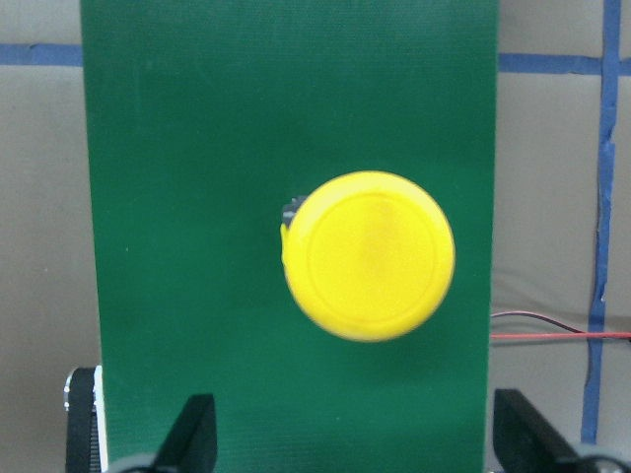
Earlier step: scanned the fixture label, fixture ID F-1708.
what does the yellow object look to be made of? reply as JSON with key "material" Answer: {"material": "plastic"}
the move, not forward, that aims the claw at the yellow cap @ [367, 255]? Round it. Reply in plain English. Answer: Move 0.00 meters to the right and 0.05 meters up to align with the yellow cap @ [367, 255].
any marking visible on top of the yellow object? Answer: a circular ring inside the rim
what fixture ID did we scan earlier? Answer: F-1708
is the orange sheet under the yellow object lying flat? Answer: the sheet is green, not orange
